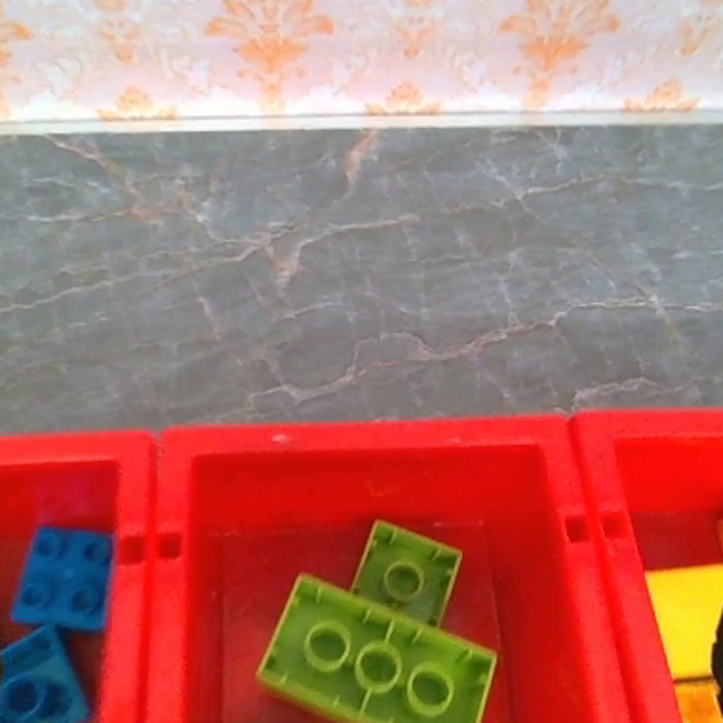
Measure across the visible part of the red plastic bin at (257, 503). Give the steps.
True size ≈ 11.8 cm
Edges: (151, 616), (605, 616)
Size in pixels = 605 − 151 = 454 px
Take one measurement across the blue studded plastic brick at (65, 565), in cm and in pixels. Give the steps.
True size ≈ 3.1 cm
Edges: (57, 625), (70, 529)
Size in pixels = √((70 − 57)² + (625 − 529)²) = 97 px
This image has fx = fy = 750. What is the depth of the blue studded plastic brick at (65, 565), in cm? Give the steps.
Depth = focal length × true size ÷ size in pixels = 750 × 3.1 ÷ 97 = 24.0 cm
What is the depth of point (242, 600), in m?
0.263
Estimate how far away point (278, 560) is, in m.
0.268
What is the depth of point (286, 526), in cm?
26.5
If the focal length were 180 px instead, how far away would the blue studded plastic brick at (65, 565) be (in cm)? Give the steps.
Depth = focal length × true size ÷ size in pixels = 180 × 3.1 ÷ 97 = 5.8 cm
